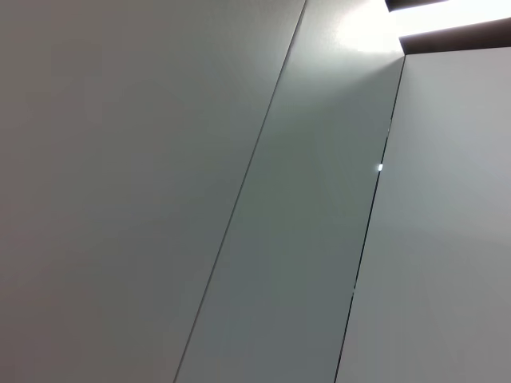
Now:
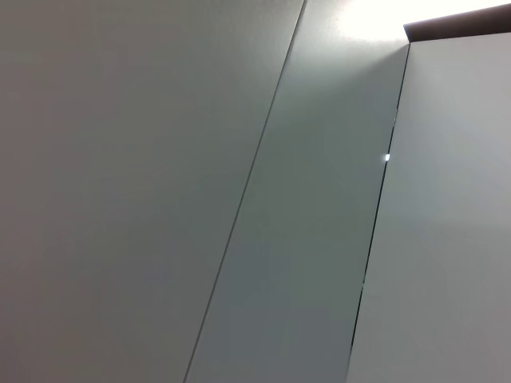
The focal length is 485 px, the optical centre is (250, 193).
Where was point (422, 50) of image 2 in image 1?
[418, 63]
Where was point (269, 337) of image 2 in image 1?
[259, 337]
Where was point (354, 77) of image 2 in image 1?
[350, 87]
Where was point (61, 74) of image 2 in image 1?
[65, 75]
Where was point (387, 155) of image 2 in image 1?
[380, 166]
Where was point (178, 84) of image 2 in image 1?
[177, 88]
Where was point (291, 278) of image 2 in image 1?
[282, 281]
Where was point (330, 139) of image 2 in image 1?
[324, 146]
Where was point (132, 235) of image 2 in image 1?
[128, 233]
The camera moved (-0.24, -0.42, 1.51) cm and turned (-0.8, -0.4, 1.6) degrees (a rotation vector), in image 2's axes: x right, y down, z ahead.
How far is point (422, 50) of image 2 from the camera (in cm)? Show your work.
Match in image 1: (418, 63)
Lens distortion: small
With the camera's turn undone = (418, 63) rotated by (0.8, 0.4, -1.6) degrees = (419, 51)
Disparity in x = 419 - 422 = -3 px, too small to triangulate
Depth by eye ≈ 99.7 cm
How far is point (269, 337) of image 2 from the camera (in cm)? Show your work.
Match in image 1: (259, 337)
Lens distortion: small
With the camera's turn undone = (259, 337) rotated by (0.8, 0.4, -1.6) degrees = (266, 329)
Disparity in y = 329 - 337 = -8 px, too small to triangulate
Depth by eye ≈ 58.9 cm
